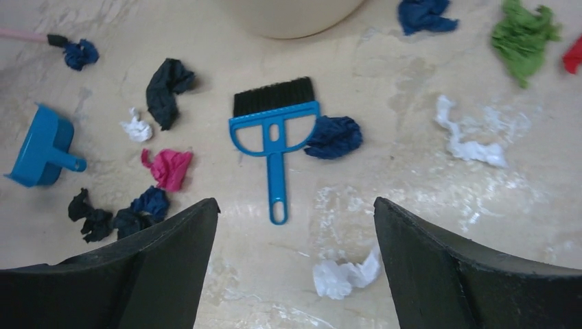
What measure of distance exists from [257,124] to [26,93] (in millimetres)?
456

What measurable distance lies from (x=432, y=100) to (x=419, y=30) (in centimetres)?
7.4

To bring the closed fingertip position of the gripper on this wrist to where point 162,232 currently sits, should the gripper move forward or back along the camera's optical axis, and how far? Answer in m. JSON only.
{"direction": "back", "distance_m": 0.052}

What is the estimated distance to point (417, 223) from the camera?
110mm

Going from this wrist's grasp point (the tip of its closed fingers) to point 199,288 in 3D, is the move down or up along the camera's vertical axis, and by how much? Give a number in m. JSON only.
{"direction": "down", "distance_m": 0.024}

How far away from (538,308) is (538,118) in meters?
0.27

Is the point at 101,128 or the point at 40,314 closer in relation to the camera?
the point at 40,314

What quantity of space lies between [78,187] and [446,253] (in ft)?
1.61

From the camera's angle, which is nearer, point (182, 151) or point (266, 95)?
point (266, 95)

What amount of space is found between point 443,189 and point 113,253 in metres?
0.26

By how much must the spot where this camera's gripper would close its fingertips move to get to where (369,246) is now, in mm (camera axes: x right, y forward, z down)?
(70, 131, 47)

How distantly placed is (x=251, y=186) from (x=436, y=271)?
264 millimetres

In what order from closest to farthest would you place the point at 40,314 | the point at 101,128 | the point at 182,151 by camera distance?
the point at 40,314
the point at 182,151
the point at 101,128

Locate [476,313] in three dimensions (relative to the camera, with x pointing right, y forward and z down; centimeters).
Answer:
(3.9, 6.3, 3.1)

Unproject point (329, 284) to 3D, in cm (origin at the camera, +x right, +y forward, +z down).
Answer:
(3.0, 26.7, 10.4)

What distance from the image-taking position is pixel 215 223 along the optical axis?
14.6 centimetres

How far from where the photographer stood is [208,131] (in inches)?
14.23

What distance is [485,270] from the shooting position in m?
0.06

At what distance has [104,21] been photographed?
46.4 cm

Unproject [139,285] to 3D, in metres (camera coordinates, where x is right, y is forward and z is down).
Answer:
(-0.040, 0.076, 0.030)

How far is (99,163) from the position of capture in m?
0.42

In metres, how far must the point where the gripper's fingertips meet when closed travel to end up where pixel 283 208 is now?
0.17

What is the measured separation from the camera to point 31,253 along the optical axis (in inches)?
17.12

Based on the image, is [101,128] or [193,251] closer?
[193,251]

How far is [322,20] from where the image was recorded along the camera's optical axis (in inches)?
12.03

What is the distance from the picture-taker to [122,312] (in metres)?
0.07

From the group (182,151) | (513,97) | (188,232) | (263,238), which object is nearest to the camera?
(188,232)
